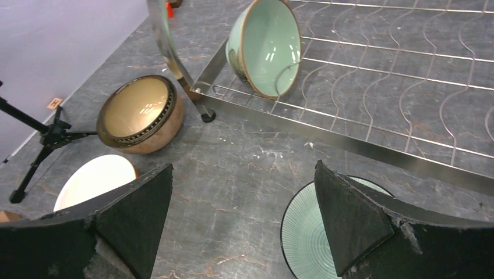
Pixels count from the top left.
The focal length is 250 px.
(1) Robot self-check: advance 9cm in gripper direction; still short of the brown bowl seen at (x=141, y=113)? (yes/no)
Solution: Yes
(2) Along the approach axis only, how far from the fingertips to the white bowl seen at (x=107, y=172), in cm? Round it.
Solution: Around 10cm to go.
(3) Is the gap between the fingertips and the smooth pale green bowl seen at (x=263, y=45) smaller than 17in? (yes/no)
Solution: Yes
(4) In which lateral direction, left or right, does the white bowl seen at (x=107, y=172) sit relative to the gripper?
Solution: Left, judging by the image.
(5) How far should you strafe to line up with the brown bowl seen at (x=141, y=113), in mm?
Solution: Looks like 160mm to the left.
